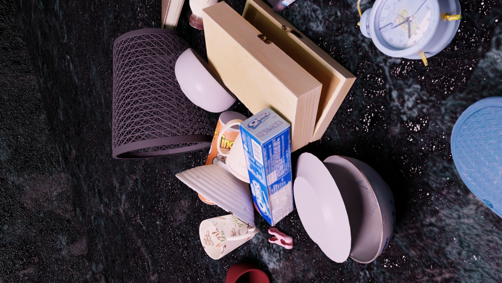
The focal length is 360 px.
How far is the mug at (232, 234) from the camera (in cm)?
73.5
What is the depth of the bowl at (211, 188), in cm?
68.6
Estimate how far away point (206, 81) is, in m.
0.664
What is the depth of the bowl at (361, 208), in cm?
49.2
